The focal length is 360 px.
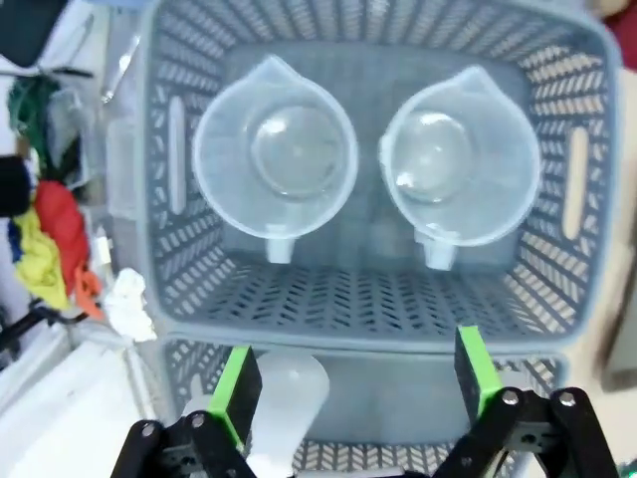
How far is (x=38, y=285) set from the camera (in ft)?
3.609

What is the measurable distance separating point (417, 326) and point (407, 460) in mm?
243

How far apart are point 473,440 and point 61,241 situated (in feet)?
4.716

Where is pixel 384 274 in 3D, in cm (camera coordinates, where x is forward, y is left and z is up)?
(31.9, -5.7, -2.6)

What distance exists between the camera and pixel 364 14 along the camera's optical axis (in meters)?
0.211

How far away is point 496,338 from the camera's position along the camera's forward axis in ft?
0.710

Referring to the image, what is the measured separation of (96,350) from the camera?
141.8cm

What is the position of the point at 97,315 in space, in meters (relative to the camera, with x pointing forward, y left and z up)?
(1.260, 0.914, -0.286)

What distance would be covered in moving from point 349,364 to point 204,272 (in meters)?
0.177

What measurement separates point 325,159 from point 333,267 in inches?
3.83

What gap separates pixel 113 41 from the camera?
1.104 metres

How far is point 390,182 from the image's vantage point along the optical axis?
19.8cm

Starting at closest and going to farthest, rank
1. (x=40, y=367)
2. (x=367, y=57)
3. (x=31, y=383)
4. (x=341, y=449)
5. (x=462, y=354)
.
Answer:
(x=462, y=354), (x=367, y=57), (x=341, y=449), (x=31, y=383), (x=40, y=367)

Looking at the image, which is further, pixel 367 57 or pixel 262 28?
pixel 367 57

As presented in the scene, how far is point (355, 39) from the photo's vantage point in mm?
265

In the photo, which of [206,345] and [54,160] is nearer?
[206,345]

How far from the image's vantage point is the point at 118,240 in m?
1.307
